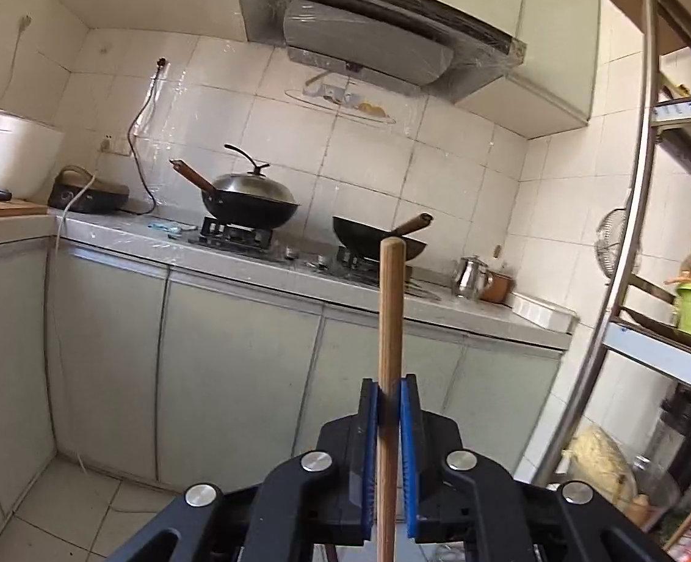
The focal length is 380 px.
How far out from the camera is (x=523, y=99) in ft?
3.703

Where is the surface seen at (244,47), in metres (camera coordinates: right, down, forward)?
(-0.425, -0.921, 1.251)

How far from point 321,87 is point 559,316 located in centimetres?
118.7

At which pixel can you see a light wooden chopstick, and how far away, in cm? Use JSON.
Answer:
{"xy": [389, 378], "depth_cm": 11.3}

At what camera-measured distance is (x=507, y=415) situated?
3.441 ft

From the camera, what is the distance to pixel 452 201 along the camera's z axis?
1.486 m

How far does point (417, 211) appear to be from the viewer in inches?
58.08

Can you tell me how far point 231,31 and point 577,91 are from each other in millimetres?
1311

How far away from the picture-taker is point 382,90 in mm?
1365

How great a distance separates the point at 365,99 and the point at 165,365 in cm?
117.4

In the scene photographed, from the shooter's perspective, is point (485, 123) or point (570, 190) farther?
point (485, 123)

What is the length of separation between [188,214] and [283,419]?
856mm

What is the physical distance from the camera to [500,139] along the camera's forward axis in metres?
1.468

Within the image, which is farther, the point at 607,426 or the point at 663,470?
the point at 607,426

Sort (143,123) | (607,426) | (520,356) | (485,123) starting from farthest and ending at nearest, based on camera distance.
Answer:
(485,123), (143,123), (520,356), (607,426)

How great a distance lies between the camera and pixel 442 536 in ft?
0.201

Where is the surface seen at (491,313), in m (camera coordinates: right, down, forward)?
(0.430, 0.096, 1.055)

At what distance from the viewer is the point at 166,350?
86.2 cm
